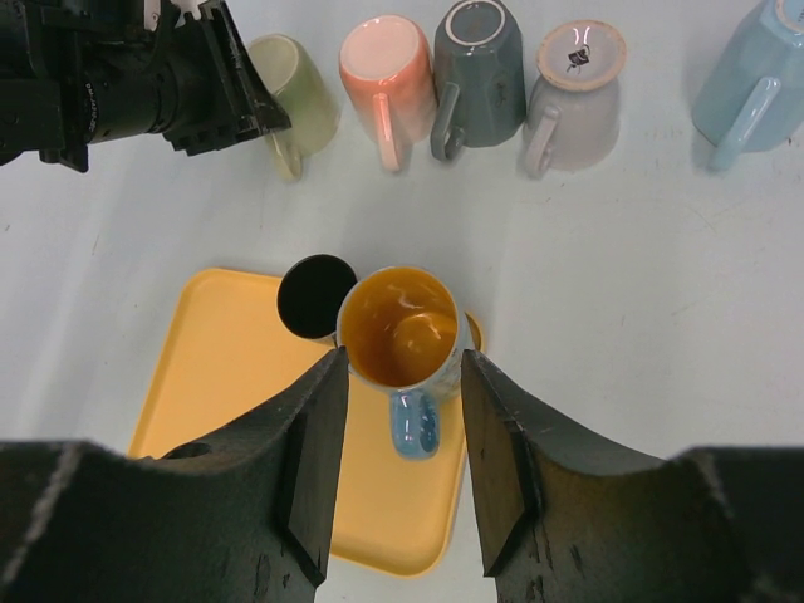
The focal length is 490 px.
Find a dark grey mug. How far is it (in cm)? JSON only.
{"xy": [483, 57], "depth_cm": 38.2}
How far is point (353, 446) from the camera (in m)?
0.421
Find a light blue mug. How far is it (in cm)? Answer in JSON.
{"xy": [760, 69], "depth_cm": 35.0}
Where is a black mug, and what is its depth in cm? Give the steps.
Pixel: (314, 295)
Edge pixels: (297, 336), (329, 255)
Apparent size = √((329 − 297)² + (336 − 255)²) = 87 px
Real size ≈ 6.6 cm
Distance from the camera = focal length × real size / apparent size = 490 × 6.6 / 87 = 37.2 cm
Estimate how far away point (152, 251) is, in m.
0.531
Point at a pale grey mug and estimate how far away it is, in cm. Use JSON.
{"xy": [578, 81], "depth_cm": 37.4}
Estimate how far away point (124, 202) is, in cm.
55.9
